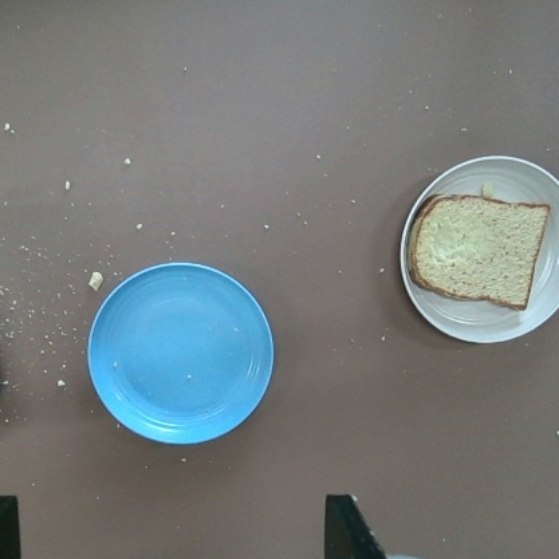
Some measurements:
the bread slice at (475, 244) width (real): 138mm.
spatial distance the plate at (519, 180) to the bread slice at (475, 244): 84mm.
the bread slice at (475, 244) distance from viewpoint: 550mm.
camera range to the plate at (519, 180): 549mm.
